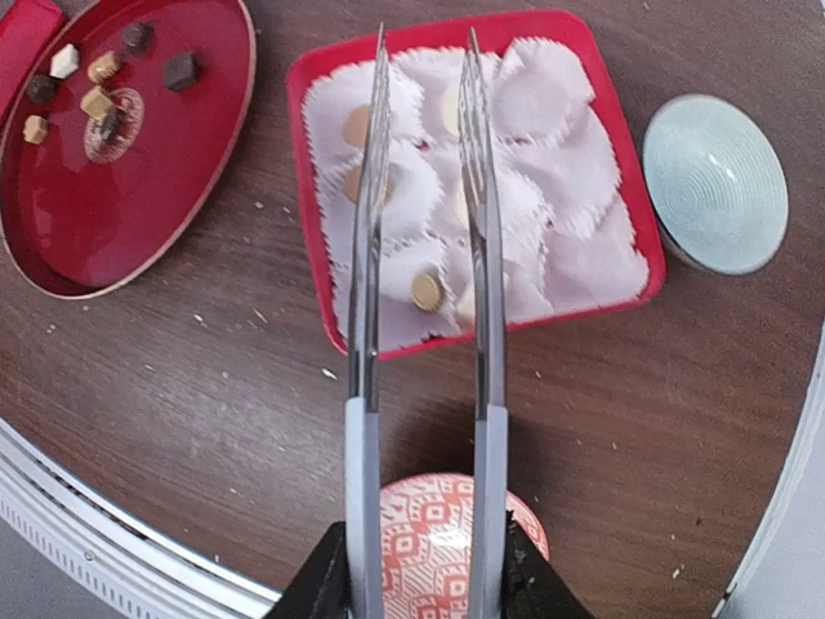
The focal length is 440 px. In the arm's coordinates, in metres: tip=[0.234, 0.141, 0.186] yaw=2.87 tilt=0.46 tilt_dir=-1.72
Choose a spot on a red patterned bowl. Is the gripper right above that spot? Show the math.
Red patterned bowl: at (428, 508)
Spot straight below the gripper: (442, 404)
Error right in the picture ~ -0.010 m
Error up in the picture ~ -0.068 m
Picture right, in the arm's axes = (cos(yaw), sin(yaw)) = (cos(2.87), sin(2.87)) = (-0.963, 0.268)
Picture up, in the arm's axes = (-sin(yaw), cos(yaw)) = (-0.268, -0.963)
Move = error right * picture right + error up * picture up = -0.010 * (-0.963, 0.268) + (-0.068) * (-0.268, -0.963) = (0.028, 0.063) m
New position = tip + move = (0.234, 0.141) + (0.028, 0.063) = (0.262, 0.204) m
Distance to move = sqrt(0.028**2 + 0.063**2) = 0.069 m
Lined up (within 0.02 m)? 0.069 >= 0.02, so no
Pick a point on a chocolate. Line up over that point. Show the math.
Chocolate: at (182, 70)
Spot straight below the gripper: (442, 404)
Error right in the picture ~ -0.191 m
Error up in the picture ~ 0.245 m
Picture right, in the arm's axes = (cos(yaw), sin(yaw)) = (cos(2.87), sin(2.87)) = (-0.963, 0.268)
Picture up, in the arm's axes = (-sin(yaw), cos(yaw)) = (-0.268, -0.963)
Move = error right * picture right + error up * picture up = -0.191 * (-0.963, 0.268) + 0.245 * (-0.268, -0.963) = (0.118, -0.287) m
New position = tip + move = (0.234, 0.141) + (0.118, -0.287) = (0.352, -0.146) m
Distance to move = sqrt(0.118**2 + (-0.287)**2) = 0.310 m
Lined up already (within 0.02 m)? 0.310 >= 0.02, so no
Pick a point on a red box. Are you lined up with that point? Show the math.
Red box: at (560, 26)
Spot straight below the gripper: (442, 404)
Error right in the picture ~ 0.081 m
Error up in the picture ~ 0.232 m
Picture right, in the arm's axes = (cos(yaw), sin(yaw)) = (cos(2.87), sin(2.87)) = (-0.963, 0.268)
Picture up, in the arm's axes = (-sin(yaw), cos(yaw)) = (-0.268, -0.963)
Move = error right * picture right + error up * picture up = 0.081 * (-0.963, 0.268) + 0.232 * (-0.268, -0.963) = (-0.140, -0.202) m
New position = tip + move = (0.234, 0.141) + (-0.140, -0.202) = (0.094, -0.061) m
Distance to move = sqrt((-0.140)**2 + (-0.202)**2) = 0.246 m
Lined up (within 0.02 m)? 0.246 >= 0.02, so no
